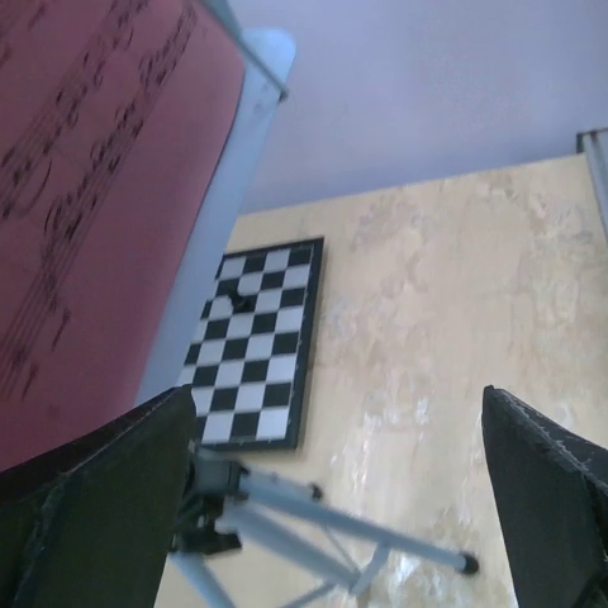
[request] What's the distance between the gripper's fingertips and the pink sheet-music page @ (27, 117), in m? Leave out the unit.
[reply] 0.118
